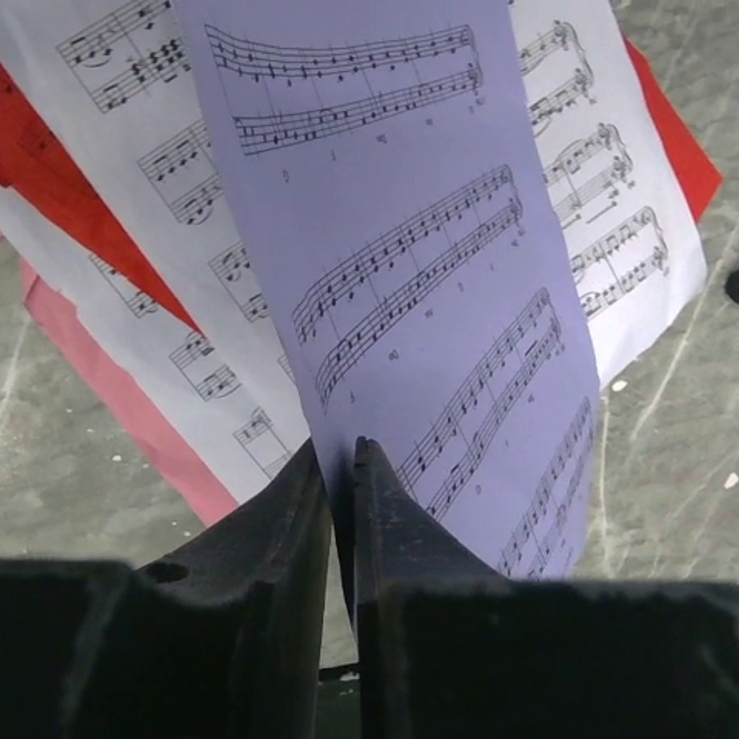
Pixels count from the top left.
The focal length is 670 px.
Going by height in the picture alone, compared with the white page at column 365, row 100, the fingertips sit lower.
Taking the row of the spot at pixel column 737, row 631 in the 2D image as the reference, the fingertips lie above it.
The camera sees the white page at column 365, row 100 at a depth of 19 centimetres.
